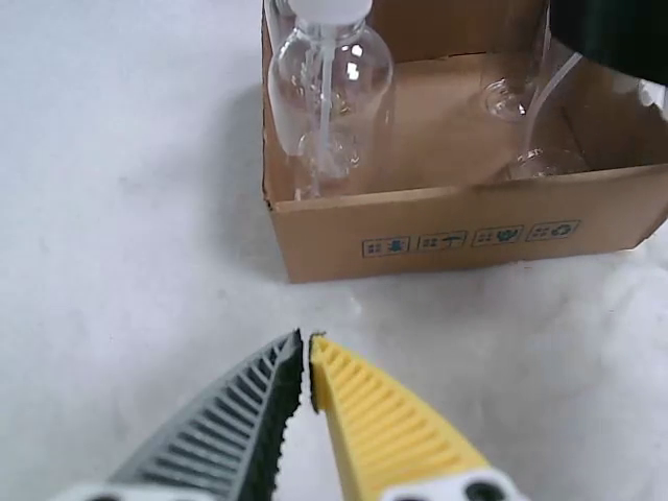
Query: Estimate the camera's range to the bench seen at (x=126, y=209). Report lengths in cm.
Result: Maybe 24.5cm.
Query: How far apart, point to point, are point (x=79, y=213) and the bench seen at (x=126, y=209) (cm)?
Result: About 2.4cm apart.
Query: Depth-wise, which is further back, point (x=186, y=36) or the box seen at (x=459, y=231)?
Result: I'd go with point (x=186, y=36).
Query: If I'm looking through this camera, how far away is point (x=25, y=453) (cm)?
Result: I'd estimate 18.1cm.
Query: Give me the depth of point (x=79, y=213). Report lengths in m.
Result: Somewhere near 0.245m.
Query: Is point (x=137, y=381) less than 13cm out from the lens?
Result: No
